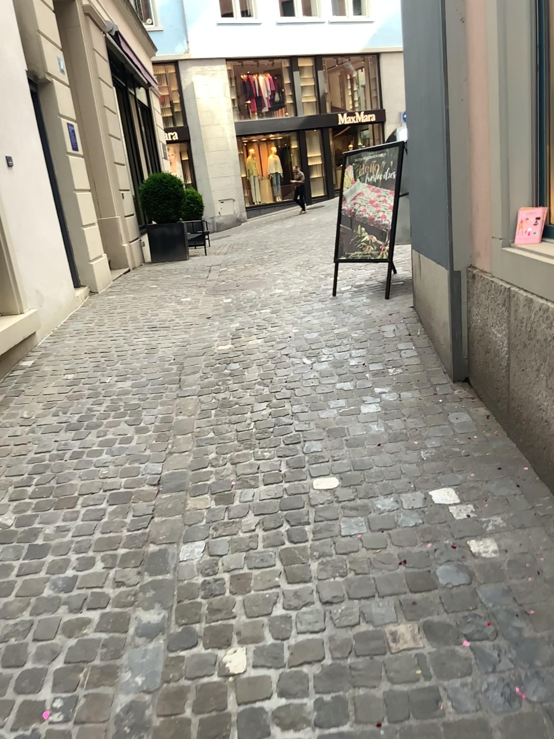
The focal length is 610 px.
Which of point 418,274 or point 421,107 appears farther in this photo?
point 418,274

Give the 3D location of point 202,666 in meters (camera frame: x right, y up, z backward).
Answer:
(-0.21, -0.89, -1.79)

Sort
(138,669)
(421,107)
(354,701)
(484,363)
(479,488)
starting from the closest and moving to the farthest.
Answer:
(354,701)
(138,669)
(479,488)
(484,363)
(421,107)

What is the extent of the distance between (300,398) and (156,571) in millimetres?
1418

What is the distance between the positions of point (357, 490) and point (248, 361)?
5.50 feet

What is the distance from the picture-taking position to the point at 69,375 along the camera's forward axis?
13.4 ft

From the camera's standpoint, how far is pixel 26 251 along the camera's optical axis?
473 cm

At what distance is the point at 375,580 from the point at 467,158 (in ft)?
6.53

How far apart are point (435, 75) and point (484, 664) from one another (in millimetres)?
2689

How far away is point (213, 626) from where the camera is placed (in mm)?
1922

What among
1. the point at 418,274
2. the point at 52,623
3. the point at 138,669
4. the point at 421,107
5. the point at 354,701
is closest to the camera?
the point at 354,701

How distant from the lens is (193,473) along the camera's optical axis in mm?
2787

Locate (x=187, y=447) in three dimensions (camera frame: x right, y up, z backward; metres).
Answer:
(-0.43, -0.42, -3.02)

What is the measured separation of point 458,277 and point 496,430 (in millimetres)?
835

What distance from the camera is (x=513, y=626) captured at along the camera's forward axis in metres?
1.76

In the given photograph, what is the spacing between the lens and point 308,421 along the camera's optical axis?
10.2ft

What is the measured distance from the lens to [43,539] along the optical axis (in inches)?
95.1

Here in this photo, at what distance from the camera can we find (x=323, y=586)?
79.4 inches

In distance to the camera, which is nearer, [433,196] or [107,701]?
[107,701]

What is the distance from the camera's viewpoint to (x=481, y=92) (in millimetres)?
2666

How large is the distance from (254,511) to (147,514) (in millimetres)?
449

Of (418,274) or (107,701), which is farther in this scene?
(418,274)

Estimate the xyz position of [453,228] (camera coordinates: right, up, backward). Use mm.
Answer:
(905, 680, -3127)
